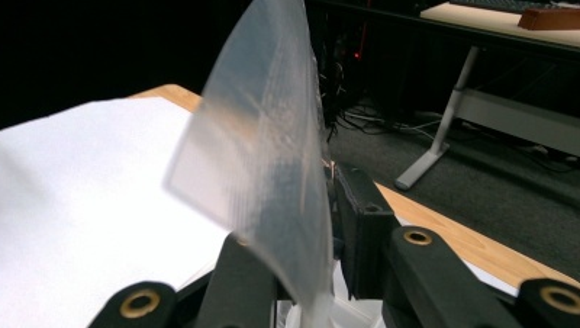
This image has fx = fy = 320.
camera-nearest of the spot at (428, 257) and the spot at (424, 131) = the spot at (428, 257)
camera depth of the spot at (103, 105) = 0.59 meters
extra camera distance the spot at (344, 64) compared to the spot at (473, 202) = 0.49 meters
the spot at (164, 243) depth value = 0.35 meters
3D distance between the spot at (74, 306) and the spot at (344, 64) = 1.86 meters
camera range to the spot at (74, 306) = 0.28 meters
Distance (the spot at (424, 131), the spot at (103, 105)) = 1.74 meters
